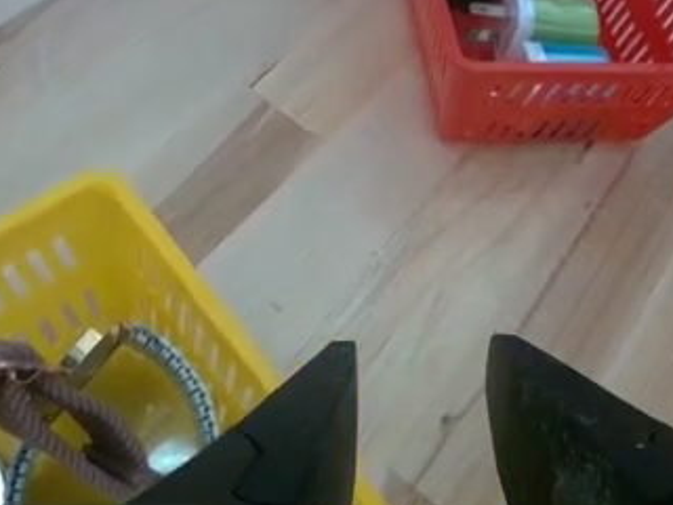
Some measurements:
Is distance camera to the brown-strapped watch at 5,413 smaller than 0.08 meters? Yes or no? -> no
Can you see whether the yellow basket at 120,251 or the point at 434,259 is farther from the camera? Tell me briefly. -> The point at 434,259 sits farther back.
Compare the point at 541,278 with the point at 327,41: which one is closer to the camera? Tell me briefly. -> The closer one is the point at 541,278.
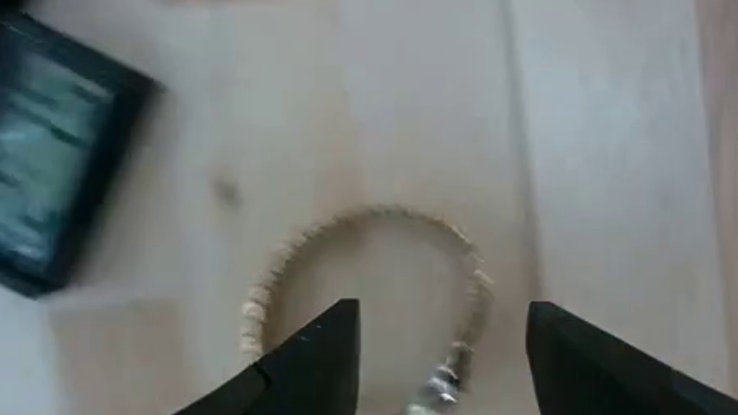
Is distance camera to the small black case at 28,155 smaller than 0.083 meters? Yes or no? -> no
